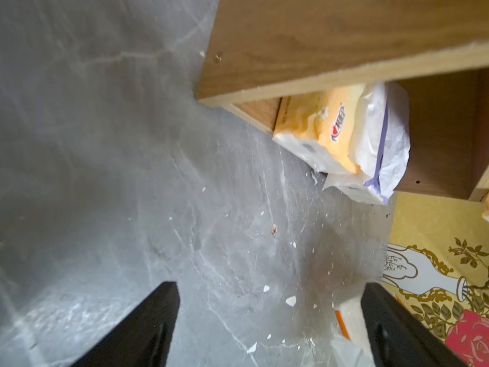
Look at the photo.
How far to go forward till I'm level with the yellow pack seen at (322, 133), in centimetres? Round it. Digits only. 9
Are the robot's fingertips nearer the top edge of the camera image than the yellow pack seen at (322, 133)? no
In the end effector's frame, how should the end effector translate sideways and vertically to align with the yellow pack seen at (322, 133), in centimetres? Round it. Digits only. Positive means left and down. (-4, -4)
